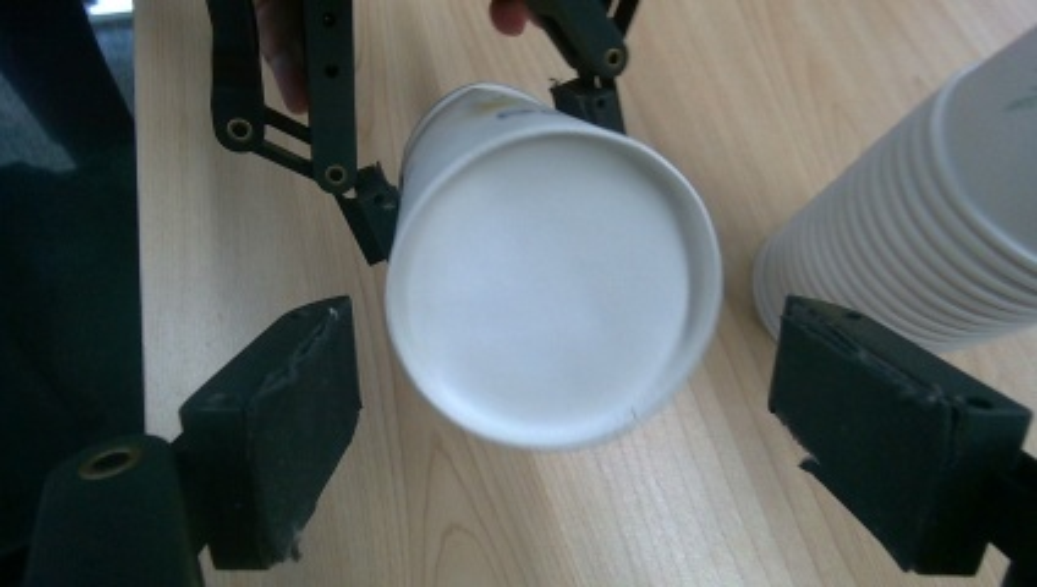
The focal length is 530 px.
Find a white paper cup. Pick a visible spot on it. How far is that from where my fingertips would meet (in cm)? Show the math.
Where the fingertips would meet: pixel (559, 333), depth ~ 11.2 cm
White paper cup: pixel (551, 287), depth ~ 9.8 cm
Ahead = object depth - fingertip depth = 9.8 - 11.2 = -1.4 cm
Right of the fingertips ~ -0.3 cm
Down from the fingertips ~ -1.0 cm
Straight-line distance = sqrt(ahead**2 + right**2 + down**2) = sqrt((-1.4)**2 + (-0.3)**2 + (-1.0)**2) = 1.7 cm
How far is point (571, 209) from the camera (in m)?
0.094
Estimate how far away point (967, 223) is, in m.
0.134
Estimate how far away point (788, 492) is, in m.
0.200
